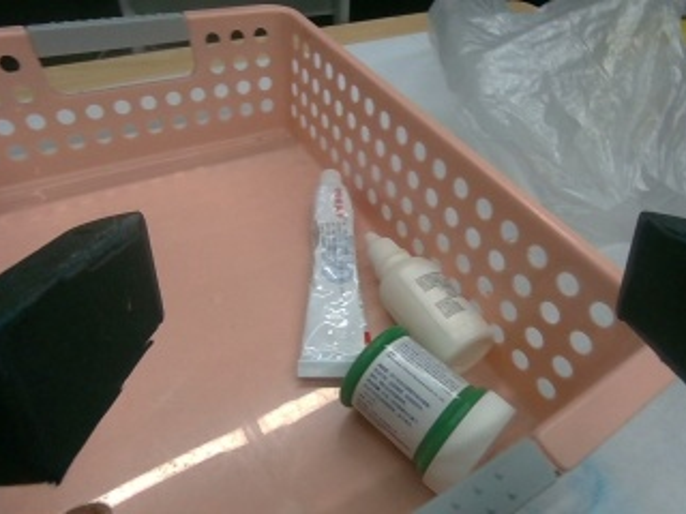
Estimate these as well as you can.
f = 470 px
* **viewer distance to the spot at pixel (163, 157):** 30.5 cm
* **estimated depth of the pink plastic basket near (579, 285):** 15.4 cm
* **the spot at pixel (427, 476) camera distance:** 15.5 cm
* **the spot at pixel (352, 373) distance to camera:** 17.1 cm
